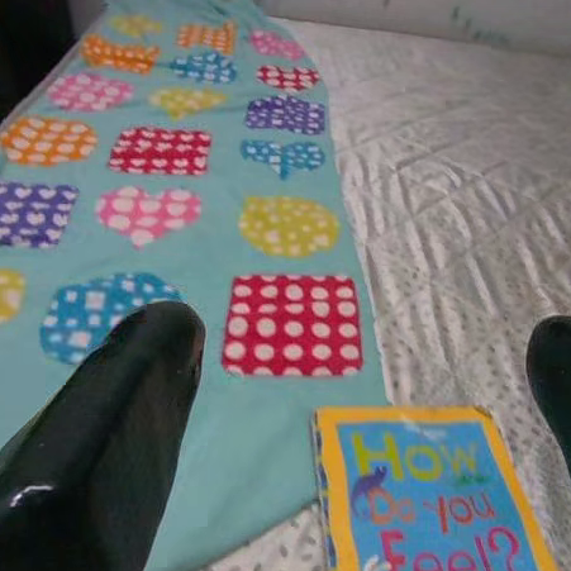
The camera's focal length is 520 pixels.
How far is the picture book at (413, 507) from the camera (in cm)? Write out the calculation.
Actual span ≈ 16.6 cm
Opposite edges: (324, 509), (530, 506)
Span in pixels = √((530 - 324)² + (509 - 506)²) = 206 px
Depth = focal length × actual span / span in pixels = 520 × 16.6 / 206 = 41.9 cm
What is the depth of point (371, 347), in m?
0.52
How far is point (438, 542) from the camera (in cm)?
37.8
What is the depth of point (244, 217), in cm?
64.9
